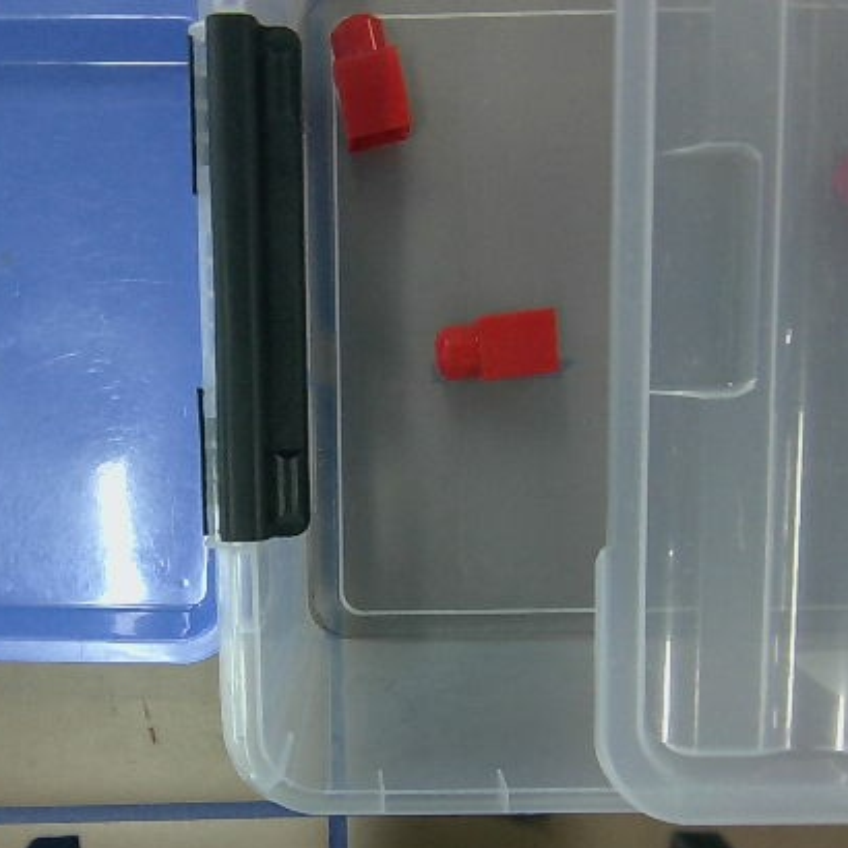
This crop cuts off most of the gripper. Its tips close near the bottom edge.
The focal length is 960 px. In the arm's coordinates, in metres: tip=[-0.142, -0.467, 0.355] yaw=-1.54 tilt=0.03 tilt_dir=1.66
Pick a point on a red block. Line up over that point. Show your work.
Red block: at (369, 67)
Going straight down, the gripper lands at: (349, 537)
Error right in the picture ≈ 0.010 m
Error up in the picture ≈ 0.230 m
Picture right, in the arm's axes = (cos(yaw), sin(yaw)) = (cos(-1.54), sin(-1.54)) = (0.031, -1.000)
Picture up, in the arm's axes = (-sin(yaw), cos(yaw)) = (1.000, 0.031)
Move = error right * picture right + error up * picture up = 0.010 * (0.031, -1.000) + 0.230 * (1.000, 0.031) = (0.230, -0.003) m
New position = tip + move = (-0.142, -0.467) + (0.230, -0.003) = (0.088, -0.470) m
Distance to move = sqrt(0.230^2 + (-0.003)^2) = 0.230 m
Lined up before the move (within 0.02 m)? 0.230 >= 0.02, so no
